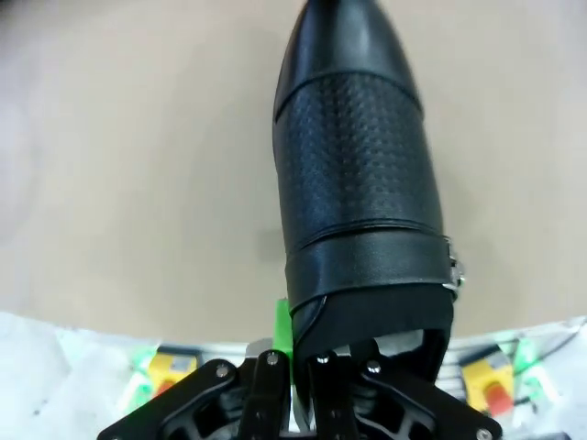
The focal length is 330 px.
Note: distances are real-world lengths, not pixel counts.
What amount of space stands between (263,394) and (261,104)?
211mm

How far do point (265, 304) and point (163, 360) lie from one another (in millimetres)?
273

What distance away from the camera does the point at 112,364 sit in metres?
0.476

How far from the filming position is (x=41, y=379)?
0.392 metres

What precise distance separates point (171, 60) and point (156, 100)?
0.035 m

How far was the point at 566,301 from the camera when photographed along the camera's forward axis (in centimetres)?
26.5

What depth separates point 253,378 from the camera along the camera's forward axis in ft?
0.309

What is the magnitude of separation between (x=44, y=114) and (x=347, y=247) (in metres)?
0.329

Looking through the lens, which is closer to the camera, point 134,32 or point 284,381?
point 284,381

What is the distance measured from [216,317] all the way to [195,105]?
0.625ft

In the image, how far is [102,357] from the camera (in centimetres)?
47.9

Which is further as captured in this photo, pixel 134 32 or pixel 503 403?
pixel 503 403

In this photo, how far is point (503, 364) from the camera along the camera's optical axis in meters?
0.393

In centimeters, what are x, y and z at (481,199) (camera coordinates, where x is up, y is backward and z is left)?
(2.3, -24.7, -15.6)

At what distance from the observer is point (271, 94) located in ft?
0.785

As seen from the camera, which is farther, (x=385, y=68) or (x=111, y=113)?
(x=111, y=113)

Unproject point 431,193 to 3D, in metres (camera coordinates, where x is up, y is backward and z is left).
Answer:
(0.014, -0.131, -0.058)

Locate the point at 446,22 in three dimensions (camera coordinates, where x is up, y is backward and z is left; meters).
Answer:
(0.162, -0.208, -0.121)

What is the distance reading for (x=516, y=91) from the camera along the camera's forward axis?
217mm

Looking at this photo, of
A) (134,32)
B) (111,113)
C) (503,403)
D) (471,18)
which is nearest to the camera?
(471,18)

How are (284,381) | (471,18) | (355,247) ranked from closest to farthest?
(284,381) < (355,247) < (471,18)

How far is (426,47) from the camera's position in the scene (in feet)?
0.712

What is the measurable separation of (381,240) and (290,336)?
49 millimetres
